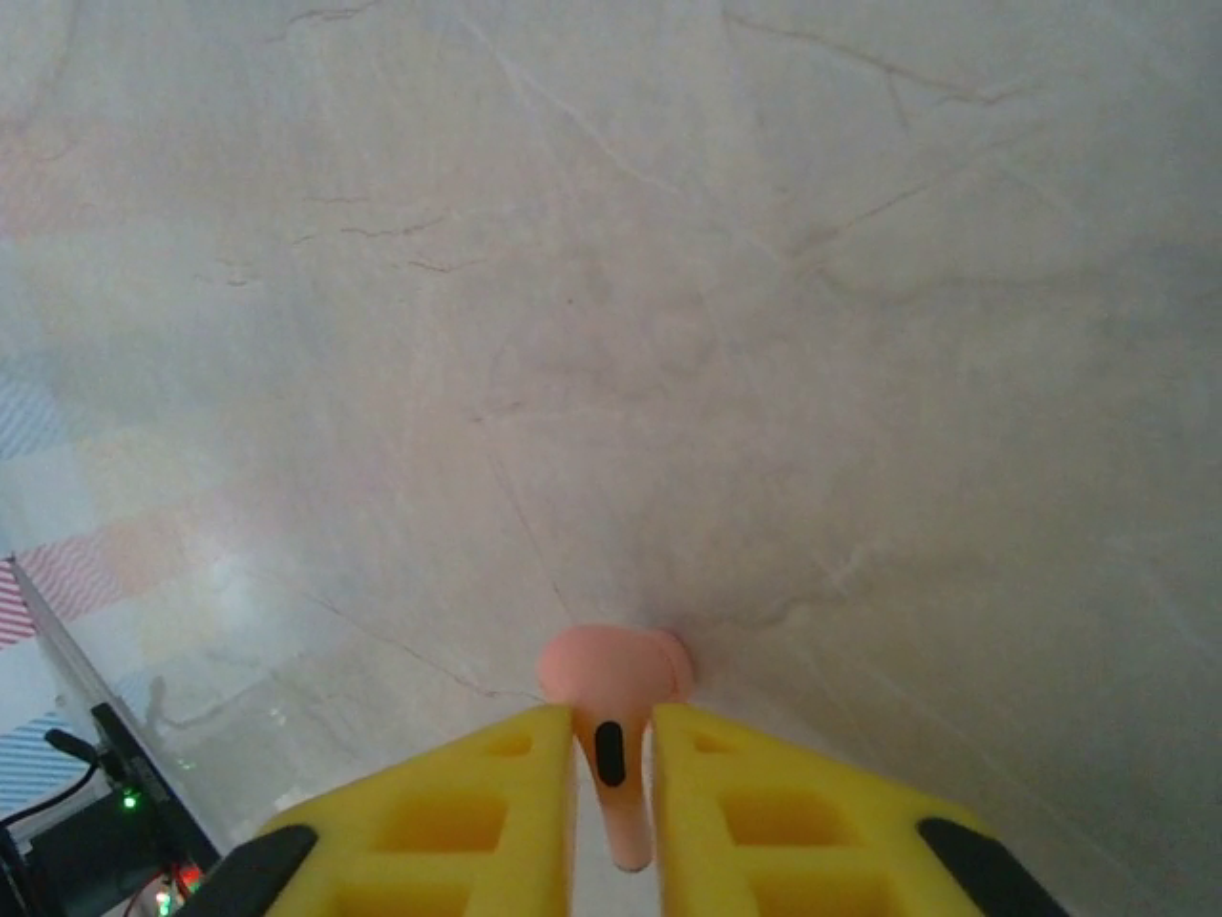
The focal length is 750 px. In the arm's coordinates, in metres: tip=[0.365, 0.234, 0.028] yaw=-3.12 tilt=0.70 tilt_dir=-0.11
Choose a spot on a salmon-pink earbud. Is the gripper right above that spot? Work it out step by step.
Salmon-pink earbud: pixel (611, 673)
Where the gripper would land: (623, 736)
Error right in the picture ≈ -0.005 m
Error up in the picture ≈ 0.006 m
Picture right, in the arm's axes = (cos(yaw), sin(yaw)) = (cos(-3.12), sin(-3.12)) = (-1.000, -0.022)
Picture up, in the arm's axes = (-sin(yaw), cos(yaw)) = (0.022, -1.000)
Move = error right · picture right + error up · picture up = -0.005 · (-1.000, -0.022) + 0.006 · (0.022, -1.000) = (0.005, -0.006) m
Target = tip + move = (0.365, 0.234) + (0.005, -0.006) = (0.370, 0.228) m
Length of the move = √(0.005² + (-0.006)²) = 0.008 m
Lined up (within 0.02 m)? 0.008 < 0.02, so yes
